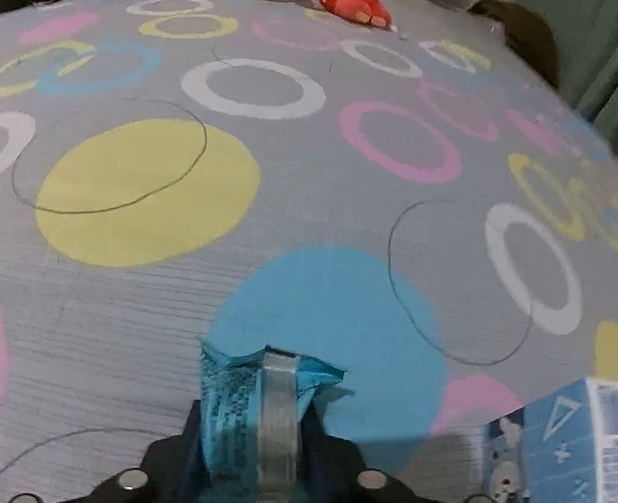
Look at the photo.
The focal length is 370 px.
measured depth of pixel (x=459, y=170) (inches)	10
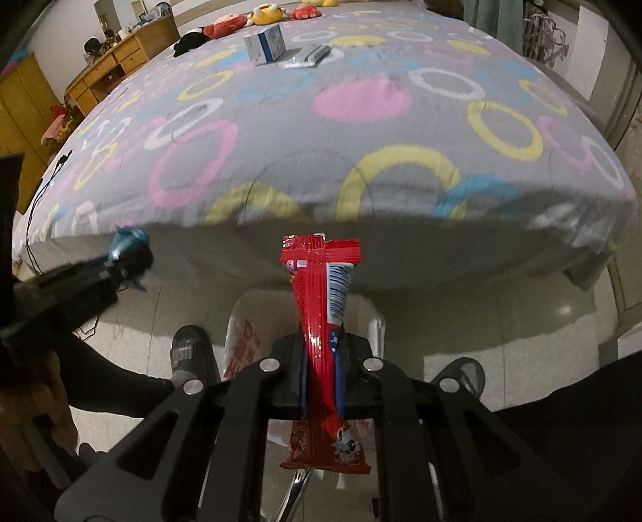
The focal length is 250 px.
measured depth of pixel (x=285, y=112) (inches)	8
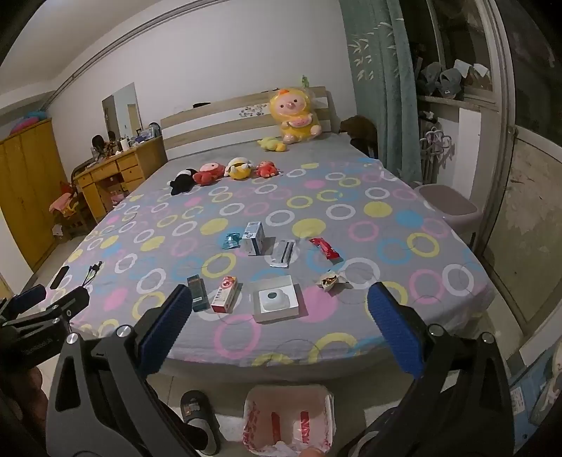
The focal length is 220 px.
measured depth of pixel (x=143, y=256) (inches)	27
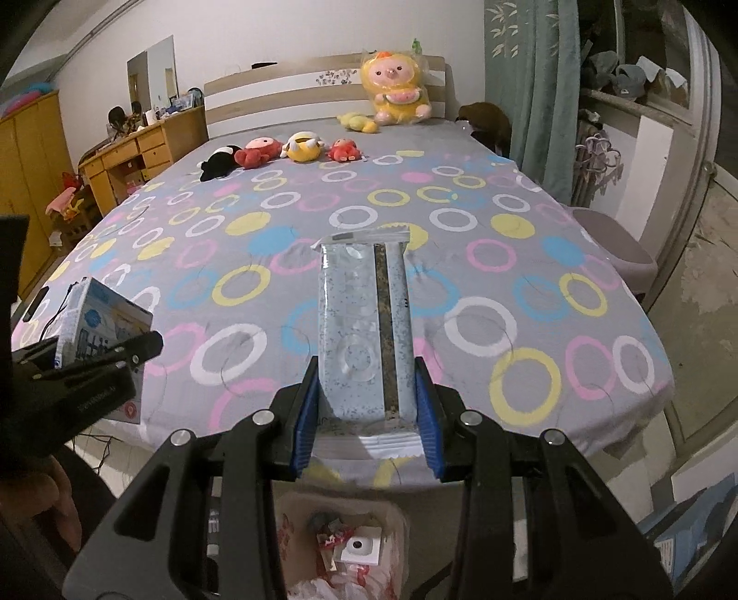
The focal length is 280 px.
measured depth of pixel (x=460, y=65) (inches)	55
